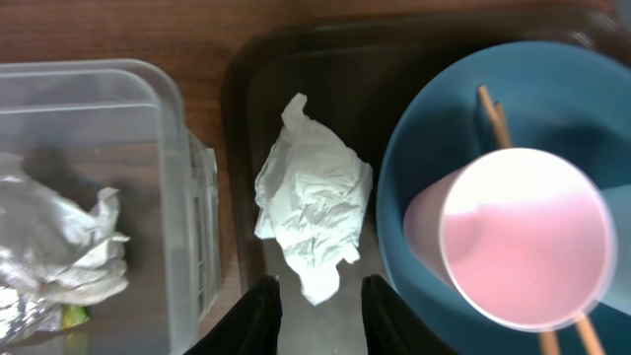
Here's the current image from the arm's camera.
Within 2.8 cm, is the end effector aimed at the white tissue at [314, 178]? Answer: Yes.
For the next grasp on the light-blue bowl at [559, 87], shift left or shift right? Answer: Right.
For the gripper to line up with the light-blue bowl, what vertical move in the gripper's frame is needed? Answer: 3.4 cm up.
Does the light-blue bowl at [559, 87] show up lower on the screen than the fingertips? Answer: No.
